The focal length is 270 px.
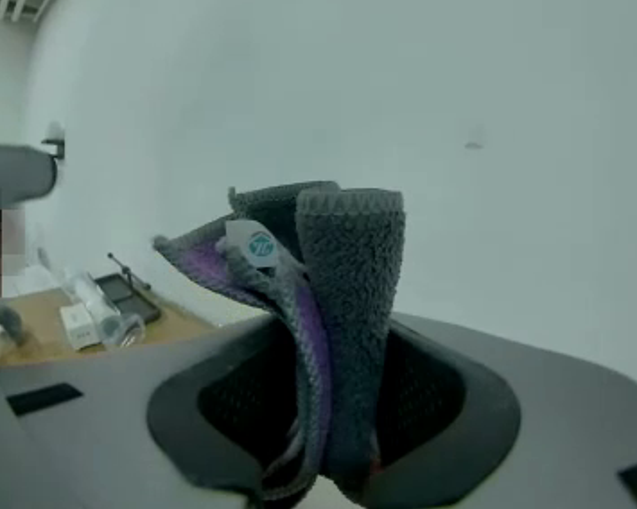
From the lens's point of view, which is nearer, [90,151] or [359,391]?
[359,391]

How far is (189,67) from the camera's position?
50.9 cm

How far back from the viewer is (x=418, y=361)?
0.080 m

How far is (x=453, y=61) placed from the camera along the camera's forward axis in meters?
0.293

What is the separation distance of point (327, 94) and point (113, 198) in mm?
761

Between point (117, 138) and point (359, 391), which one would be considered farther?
point (117, 138)

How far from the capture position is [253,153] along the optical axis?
474 millimetres

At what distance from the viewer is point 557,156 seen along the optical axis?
0.269 m

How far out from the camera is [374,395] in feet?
0.320

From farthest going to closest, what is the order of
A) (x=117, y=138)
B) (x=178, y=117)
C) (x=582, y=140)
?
(x=117, y=138)
(x=178, y=117)
(x=582, y=140)

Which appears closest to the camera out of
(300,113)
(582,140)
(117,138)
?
(582,140)

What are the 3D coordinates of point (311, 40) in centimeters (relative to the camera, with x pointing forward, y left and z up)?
(37.4, 2.0, 36.8)

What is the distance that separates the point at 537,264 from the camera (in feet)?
1.046

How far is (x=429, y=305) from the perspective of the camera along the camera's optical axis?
0.401m

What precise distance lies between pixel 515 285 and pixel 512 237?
2.84 inches

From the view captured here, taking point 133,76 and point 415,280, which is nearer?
point 415,280

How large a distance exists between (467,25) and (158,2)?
0.876m

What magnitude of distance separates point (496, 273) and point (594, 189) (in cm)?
18.6

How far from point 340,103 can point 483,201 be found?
0.269m

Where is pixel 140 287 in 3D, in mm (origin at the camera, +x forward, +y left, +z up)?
(700, 485, -111)

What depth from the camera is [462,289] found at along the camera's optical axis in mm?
375

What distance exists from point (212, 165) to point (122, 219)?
434 mm

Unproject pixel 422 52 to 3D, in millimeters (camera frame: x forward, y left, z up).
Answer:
(307, -154, 293)
